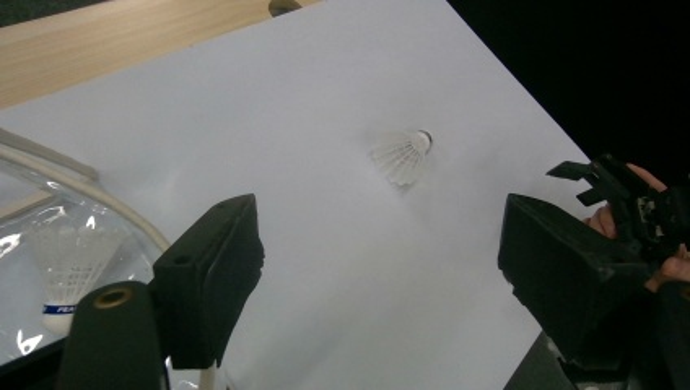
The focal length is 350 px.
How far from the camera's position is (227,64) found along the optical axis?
39.6cm

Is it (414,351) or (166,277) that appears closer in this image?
(166,277)

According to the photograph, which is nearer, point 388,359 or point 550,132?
point 388,359

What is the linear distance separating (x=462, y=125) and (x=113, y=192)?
41.4 cm

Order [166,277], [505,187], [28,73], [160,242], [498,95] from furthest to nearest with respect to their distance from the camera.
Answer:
[498,95]
[505,187]
[28,73]
[160,242]
[166,277]

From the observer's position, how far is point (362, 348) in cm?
33.7

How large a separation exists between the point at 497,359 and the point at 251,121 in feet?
1.216

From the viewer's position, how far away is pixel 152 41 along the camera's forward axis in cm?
39.8

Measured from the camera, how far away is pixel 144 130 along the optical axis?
34.2cm

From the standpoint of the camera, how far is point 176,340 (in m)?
0.068

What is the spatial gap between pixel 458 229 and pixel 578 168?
0.142m

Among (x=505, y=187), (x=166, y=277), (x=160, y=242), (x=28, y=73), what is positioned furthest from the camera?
(x=505, y=187)

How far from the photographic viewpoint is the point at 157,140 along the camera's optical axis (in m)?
0.343

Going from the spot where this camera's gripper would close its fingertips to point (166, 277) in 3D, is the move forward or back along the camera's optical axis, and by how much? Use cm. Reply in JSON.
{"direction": "back", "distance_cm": 4.7}

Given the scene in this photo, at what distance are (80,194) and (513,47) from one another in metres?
0.650

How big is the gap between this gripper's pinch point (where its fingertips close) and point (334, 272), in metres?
0.251

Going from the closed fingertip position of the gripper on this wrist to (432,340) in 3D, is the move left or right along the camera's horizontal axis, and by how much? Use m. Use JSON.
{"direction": "right", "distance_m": 0.079}

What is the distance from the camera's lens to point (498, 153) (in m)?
0.483

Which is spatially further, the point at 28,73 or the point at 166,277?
the point at 28,73

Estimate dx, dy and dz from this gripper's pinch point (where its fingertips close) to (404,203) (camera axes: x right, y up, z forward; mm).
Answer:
(58, -3, 295)

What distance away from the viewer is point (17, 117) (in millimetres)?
310

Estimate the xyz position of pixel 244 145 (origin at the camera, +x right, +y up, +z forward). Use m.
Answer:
(-0.106, 0.052, 0.371)

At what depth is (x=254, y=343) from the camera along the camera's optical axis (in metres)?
0.309

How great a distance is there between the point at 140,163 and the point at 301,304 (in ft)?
0.663

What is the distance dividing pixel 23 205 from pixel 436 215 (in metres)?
0.391

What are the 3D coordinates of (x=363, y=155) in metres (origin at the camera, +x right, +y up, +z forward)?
(0.021, 0.047, 0.414)

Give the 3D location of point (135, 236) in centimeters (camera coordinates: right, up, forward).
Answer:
(-18.4, -3.6, 30.8)
